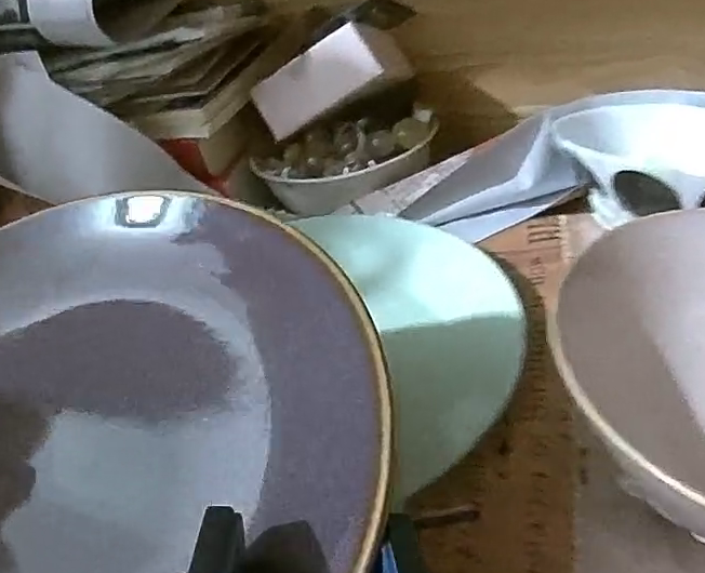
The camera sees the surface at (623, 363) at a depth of 8.0 in.
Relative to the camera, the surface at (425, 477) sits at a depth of 7.9 in.
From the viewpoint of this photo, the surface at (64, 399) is 6.3 in away.
